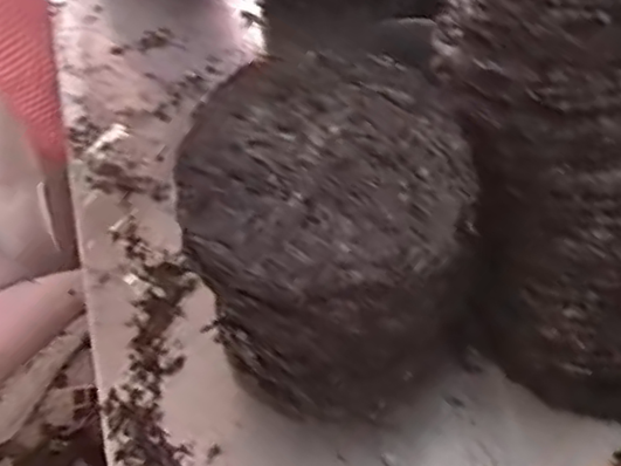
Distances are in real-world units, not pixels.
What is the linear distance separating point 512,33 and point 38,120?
2.689 ft

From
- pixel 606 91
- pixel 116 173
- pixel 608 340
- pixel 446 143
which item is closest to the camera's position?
pixel 606 91

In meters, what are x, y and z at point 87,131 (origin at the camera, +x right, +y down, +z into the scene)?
(-0.264, -0.120, 0.880)

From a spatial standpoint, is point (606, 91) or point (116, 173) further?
point (116, 173)

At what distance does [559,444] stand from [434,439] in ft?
0.325

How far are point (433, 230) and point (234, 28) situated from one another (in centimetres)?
61.0

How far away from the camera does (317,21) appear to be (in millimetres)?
1013

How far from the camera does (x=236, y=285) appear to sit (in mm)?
477

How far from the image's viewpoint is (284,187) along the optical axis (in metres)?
0.487

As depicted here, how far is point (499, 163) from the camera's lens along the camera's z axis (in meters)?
0.527

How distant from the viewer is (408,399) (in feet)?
1.996

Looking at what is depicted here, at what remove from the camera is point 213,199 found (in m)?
0.480

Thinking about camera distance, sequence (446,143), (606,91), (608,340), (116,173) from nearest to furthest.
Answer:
1. (606,91)
2. (446,143)
3. (608,340)
4. (116,173)

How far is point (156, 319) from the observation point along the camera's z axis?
2.263ft

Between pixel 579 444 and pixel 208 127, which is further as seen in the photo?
pixel 579 444

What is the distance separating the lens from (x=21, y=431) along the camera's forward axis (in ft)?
2.780

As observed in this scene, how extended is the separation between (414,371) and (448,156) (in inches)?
7.13

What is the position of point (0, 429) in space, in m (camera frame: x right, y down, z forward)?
(-0.342, 0.216, 0.823)

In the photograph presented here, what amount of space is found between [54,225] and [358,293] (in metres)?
0.836

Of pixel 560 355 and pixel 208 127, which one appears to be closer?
pixel 208 127

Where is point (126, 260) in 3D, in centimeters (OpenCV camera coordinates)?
(-18.2, 2.7, 73.8)

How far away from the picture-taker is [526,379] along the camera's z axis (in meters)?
0.611

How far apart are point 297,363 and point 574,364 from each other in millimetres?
220
